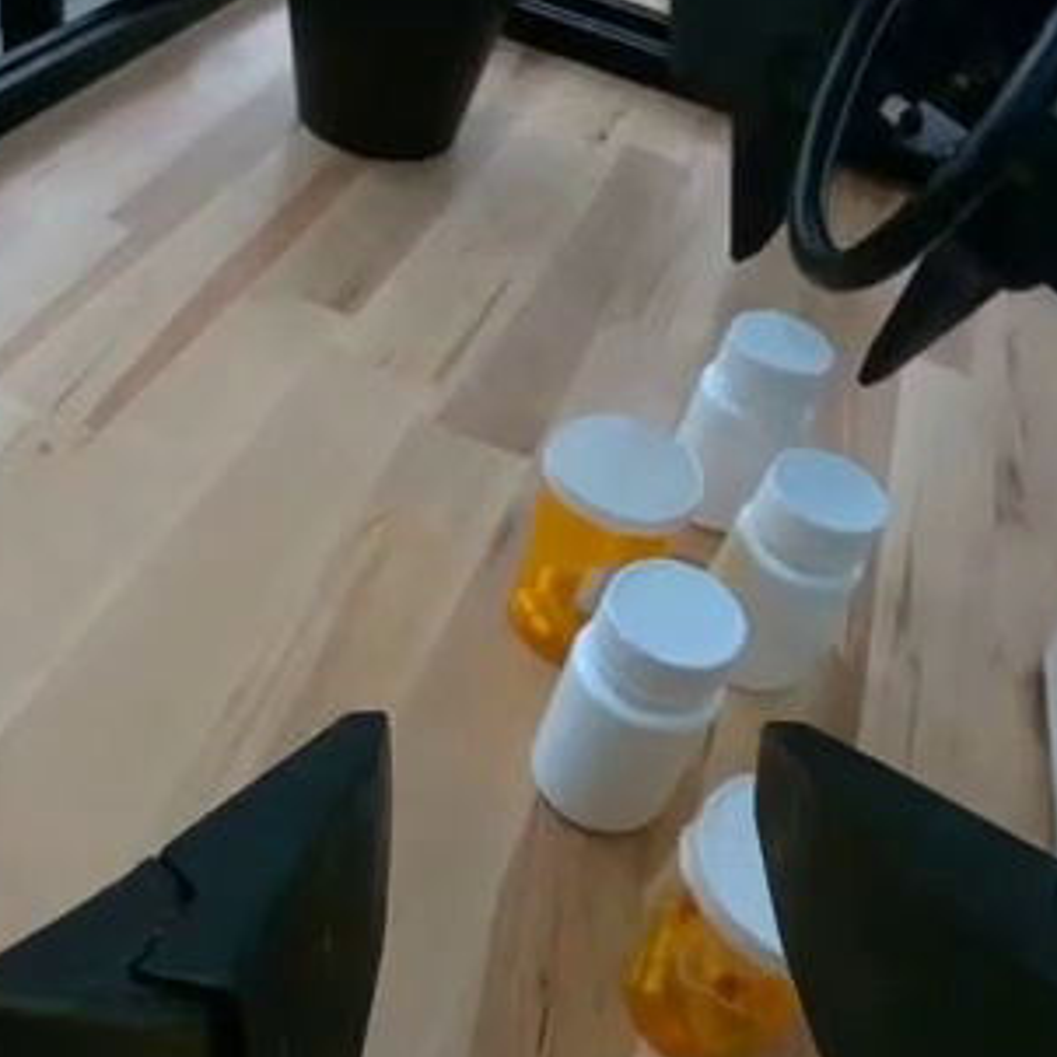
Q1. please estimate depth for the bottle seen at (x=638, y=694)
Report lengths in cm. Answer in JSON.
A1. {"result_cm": 27.5}

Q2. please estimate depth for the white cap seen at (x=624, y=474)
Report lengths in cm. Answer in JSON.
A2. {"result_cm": 31.8}

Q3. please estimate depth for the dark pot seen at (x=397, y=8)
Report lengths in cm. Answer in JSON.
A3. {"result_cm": 49.4}

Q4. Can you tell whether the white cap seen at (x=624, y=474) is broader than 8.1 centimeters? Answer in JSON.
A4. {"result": false}

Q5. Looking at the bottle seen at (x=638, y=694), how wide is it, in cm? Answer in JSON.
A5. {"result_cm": 3.8}

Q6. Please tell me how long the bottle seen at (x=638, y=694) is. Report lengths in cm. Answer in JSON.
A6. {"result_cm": 7.5}

